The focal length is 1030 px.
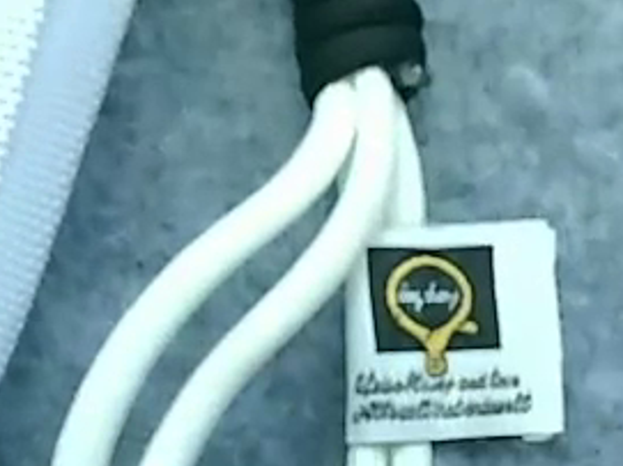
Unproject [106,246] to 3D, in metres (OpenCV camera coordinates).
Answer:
(-0.028, 0.002, 0.152)

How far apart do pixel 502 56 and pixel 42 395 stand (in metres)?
0.08

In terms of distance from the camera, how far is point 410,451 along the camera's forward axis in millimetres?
134

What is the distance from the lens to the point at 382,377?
0.14 metres

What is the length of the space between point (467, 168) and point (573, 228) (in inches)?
0.67

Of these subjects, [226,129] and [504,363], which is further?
[226,129]

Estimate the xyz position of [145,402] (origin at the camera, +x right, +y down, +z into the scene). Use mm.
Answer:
(-22, 23, 145)

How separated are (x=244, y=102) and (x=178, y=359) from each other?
0.04 m

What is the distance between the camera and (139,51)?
0.16 metres

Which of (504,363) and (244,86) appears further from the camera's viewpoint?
(244,86)

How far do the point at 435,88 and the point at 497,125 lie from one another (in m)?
0.01

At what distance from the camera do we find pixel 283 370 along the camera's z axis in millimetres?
142

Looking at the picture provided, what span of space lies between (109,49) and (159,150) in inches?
0.66

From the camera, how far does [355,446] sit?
13.6cm

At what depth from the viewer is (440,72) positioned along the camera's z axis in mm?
148

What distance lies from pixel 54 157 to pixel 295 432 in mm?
46

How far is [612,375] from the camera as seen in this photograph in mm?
133

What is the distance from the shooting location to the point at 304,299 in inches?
5.14

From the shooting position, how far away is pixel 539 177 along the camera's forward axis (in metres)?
0.14

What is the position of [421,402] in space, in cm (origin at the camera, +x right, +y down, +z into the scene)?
(1.4, 2.2, 13.3)
